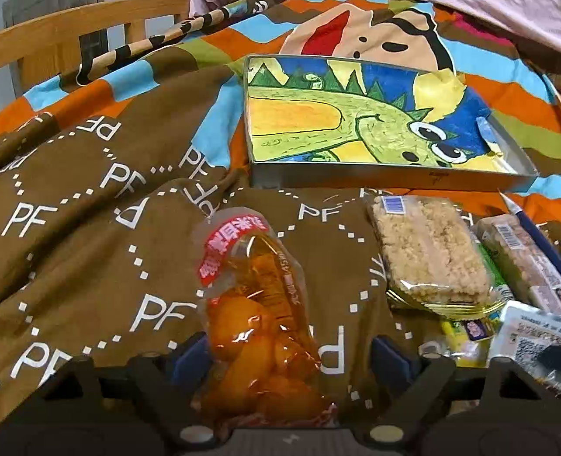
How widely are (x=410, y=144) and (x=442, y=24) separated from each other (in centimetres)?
38.2

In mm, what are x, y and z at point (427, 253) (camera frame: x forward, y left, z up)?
(196, -96, -15)

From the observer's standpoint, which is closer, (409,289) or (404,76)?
(409,289)

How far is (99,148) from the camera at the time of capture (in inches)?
8.58

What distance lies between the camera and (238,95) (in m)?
0.366

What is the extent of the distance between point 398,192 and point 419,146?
11.1cm

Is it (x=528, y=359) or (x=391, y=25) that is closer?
(x=528, y=359)

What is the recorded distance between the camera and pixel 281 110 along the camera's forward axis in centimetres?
38.3

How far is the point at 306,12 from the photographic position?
540 millimetres

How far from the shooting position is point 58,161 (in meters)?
0.190

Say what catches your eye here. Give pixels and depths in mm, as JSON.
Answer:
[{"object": "white packet", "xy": [547, 338], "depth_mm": 137}, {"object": "rice-crisp bar", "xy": [429, 251], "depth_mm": 197}, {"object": "wrapped bar", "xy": [529, 264], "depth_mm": 186}, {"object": "orange snack packet", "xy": [258, 325], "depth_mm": 131}, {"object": "blanket", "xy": [70, 242], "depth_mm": 167}, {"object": "blue pen", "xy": [552, 255], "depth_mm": 191}]

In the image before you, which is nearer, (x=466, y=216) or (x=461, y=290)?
(x=461, y=290)

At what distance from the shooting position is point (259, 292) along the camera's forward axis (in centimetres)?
14.3

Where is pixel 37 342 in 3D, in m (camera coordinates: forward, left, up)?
(0.128, 0.130, -0.056)

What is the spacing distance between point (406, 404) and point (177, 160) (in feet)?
0.788

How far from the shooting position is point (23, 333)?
127 millimetres

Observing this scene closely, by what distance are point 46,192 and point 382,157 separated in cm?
31.9

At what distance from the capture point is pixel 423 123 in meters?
0.400
